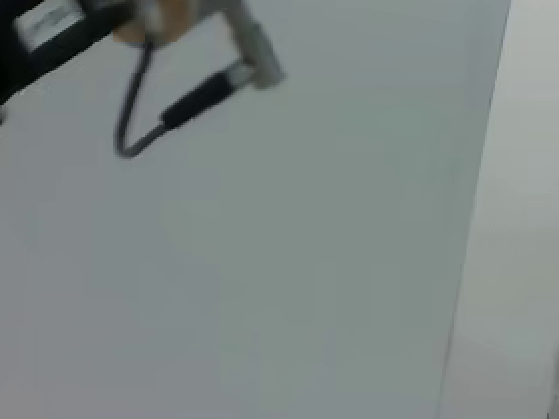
What's the camera's distance to the spot at [8, 151]? Answer in m.
Approximately 0.84 m.
Order the spot at [351, 271] and the spot at [528, 161] by distance to the camera: which is closest?
Should be the spot at [351, 271].
How far back from the lens is the spot at [518, 372]? Answer in m.
Depth: 2.55 m.
Taking 1.5 m as the threshold, is the spot at [106, 52] beyond it from the camera?
No
Range to the spot at [488, 314]? Answer in m.
Depth: 2.56 m.
